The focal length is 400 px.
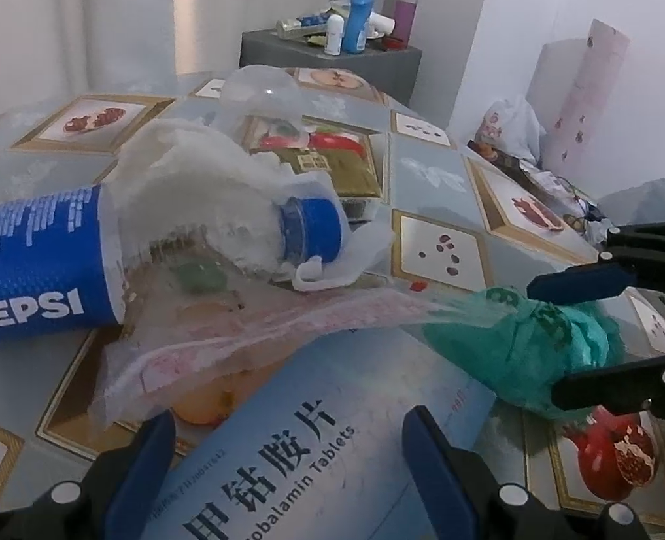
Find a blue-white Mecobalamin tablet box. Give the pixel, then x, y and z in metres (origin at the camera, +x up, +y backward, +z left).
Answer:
[284, 530], at (-0.068, -0.088, 0.011)

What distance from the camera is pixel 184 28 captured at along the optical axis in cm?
84.8

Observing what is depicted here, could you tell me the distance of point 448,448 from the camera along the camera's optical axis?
9.0 cm

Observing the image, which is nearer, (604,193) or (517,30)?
(517,30)

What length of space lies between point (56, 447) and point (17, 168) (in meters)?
0.260

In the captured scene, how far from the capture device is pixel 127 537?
0.063 metres

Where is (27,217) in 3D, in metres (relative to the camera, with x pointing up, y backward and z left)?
(0.024, -0.120, 0.114)

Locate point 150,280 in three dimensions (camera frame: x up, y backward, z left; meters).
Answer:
(-0.004, -0.192, 0.093)

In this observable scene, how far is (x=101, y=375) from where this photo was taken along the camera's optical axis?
5.79 inches

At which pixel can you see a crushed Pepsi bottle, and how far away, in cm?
[22,275], 11.5 cm

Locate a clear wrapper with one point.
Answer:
(218, 354)

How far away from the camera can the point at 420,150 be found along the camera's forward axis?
1.178 ft

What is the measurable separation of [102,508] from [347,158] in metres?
0.235

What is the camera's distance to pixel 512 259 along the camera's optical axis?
0.867 feet

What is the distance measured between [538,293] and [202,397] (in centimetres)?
17.1

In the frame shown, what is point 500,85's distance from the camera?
1.361m

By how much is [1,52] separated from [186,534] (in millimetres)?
1088

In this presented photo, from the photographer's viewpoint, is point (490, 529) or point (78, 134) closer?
point (490, 529)

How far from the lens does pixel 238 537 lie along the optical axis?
8.4 cm

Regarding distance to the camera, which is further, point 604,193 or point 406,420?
point 604,193

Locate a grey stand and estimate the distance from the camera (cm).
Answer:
(329, 59), 86.1 cm
